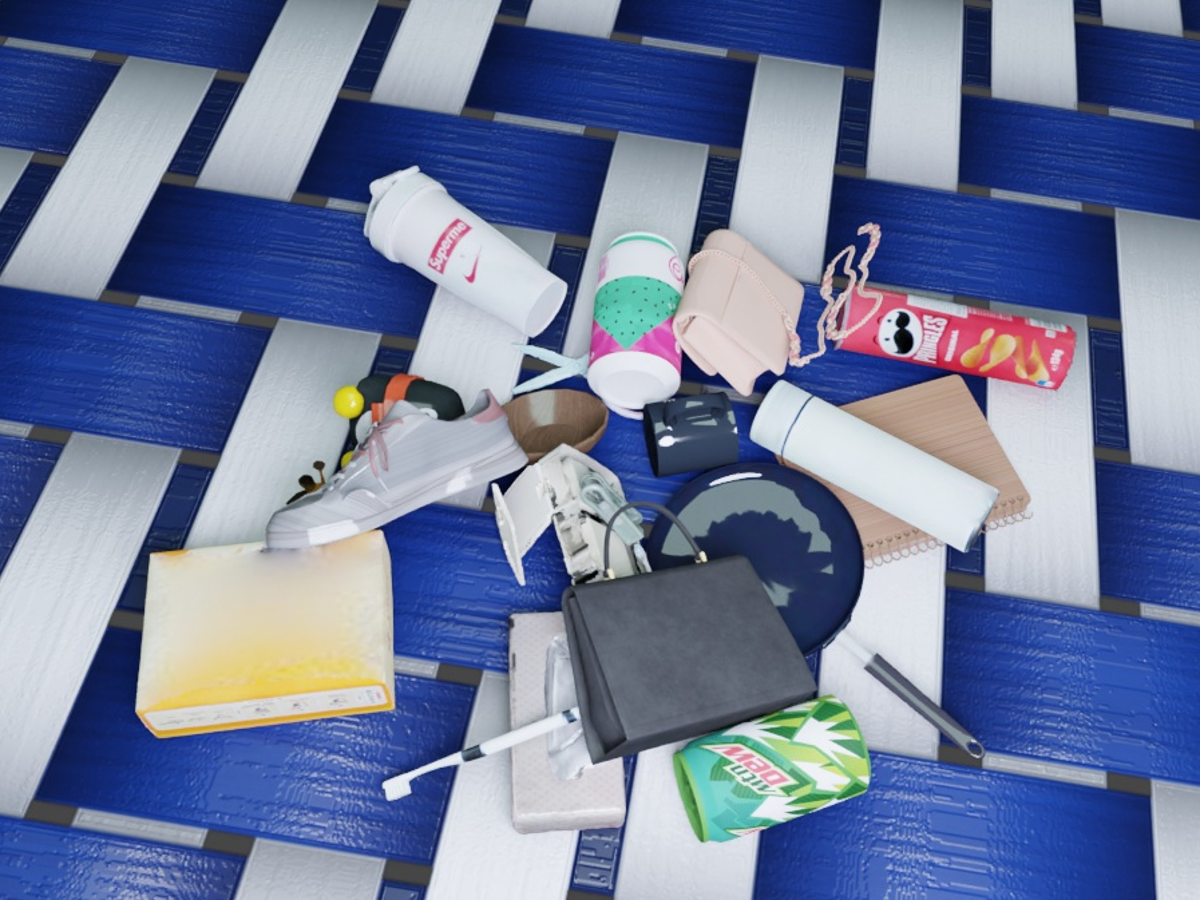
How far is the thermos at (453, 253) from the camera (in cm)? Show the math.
Edge pixels: (370, 186), (549, 325)
Real span across the line of sight ≈ 23.2 cm
Apparent span = √((549 - 370)² + (325 - 186)²) = 227 px
Focal length ≈ 1230 px
Distance from the camera = focal length × real span / apparent span = 1230 × 23.2 / 227 = 125.7 cm
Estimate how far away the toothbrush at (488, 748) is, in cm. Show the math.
Edge pixels: (383, 793), (578, 712)
Real span across the line of sight ≈ 16.9 cm
Apparent span = √((578 - 383)² + (793 - 712)²) = 211 px
Distance from the camera = focal length × real span / apparent span = 1230 × 16.9 / 211 = 98.5 cm
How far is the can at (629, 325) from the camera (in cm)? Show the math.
Edge pixels: (648, 232), (627, 417)
Real span across the line of sight ≈ 18.3 cm
Apparent span = √((648 - 627)² + (417 - 232)²) = 186 px
Distance from the camera = focal length × real span / apparent span = 1230 × 18.3 / 186 = 121.0 cm
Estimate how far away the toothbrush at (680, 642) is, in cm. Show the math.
Edge pixels: (680, 566), (680, 741)
Real span across the line of sight ≈ 15.1 cm
Apparent span = 741 - 566 = 175 px
Distance from the camera = focal length × real span / apparent span = 1230 × 15.1 / 175 = 106.1 cm
